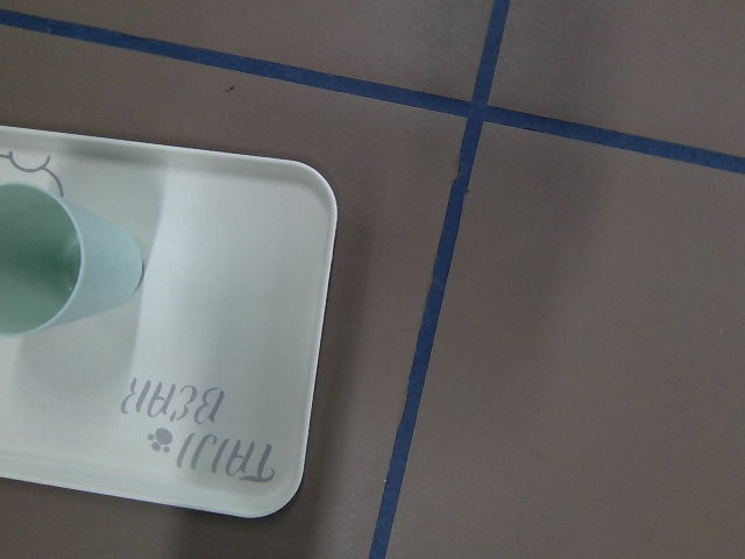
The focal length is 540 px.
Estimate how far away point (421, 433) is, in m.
0.340
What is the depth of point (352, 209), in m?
0.344
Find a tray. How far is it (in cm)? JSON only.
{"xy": [234, 351], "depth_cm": 34.5}
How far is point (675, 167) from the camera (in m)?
0.336
